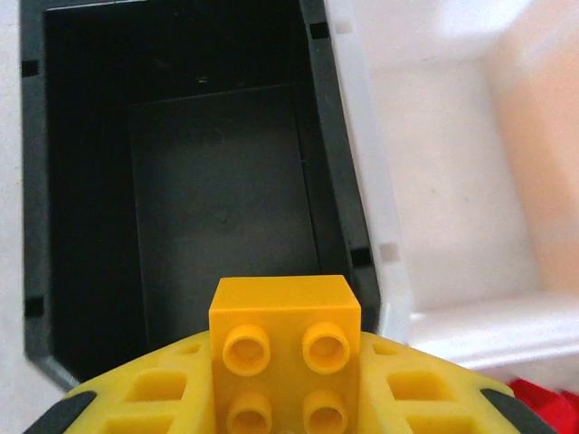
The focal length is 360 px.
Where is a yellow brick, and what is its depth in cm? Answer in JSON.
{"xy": [284, 334], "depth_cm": 7.1}
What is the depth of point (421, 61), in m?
0.21
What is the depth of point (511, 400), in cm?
5.9
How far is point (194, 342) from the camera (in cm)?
8.2
